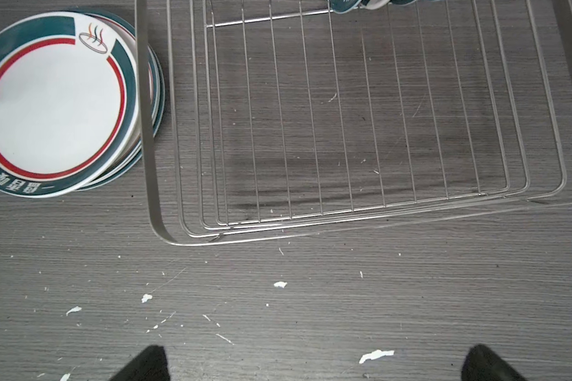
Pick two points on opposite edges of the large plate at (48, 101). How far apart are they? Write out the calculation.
Real size: about 18.2 cm
Edge pixels: (38, 15), (53, 196)
Size in the image = sqrt((53 - 38)^2 + (196 - 15)^2) = 182 px
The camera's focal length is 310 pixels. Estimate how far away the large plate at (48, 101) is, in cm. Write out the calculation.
Distance = focal length * real size / size in the image = 310 * 18.2 / 182 = 31.0 cm
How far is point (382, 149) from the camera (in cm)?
32.4
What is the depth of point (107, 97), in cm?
30.7
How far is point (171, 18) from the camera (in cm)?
35.3
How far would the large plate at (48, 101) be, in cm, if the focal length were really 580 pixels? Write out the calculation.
Distance = focal length * real size / size in the image = 580 * 18.2 / 182 = 58.0 cm
